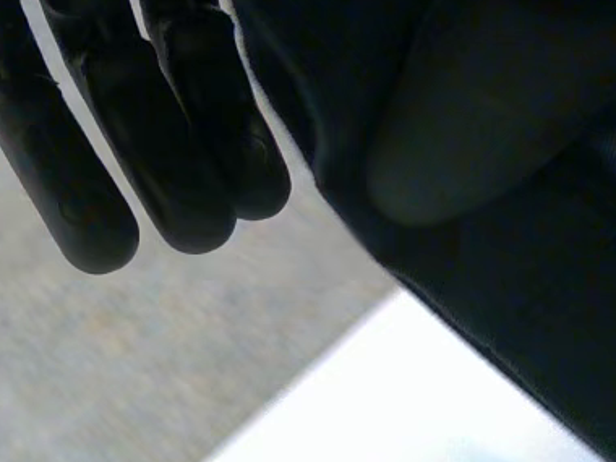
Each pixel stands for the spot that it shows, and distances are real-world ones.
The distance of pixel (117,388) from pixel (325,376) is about 19.0 centimetres.
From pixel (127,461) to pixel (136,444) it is 1.8 centimetres.
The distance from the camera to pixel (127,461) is 57.6 centimetres.
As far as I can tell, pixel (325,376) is 56.5 centimetres from the camera.
